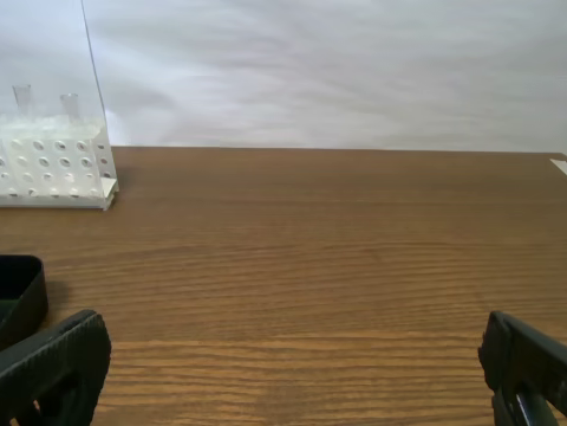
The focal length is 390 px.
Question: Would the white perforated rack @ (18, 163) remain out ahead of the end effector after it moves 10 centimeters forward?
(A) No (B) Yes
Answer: B

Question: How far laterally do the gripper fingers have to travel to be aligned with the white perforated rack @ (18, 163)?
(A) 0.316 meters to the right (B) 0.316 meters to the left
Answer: B

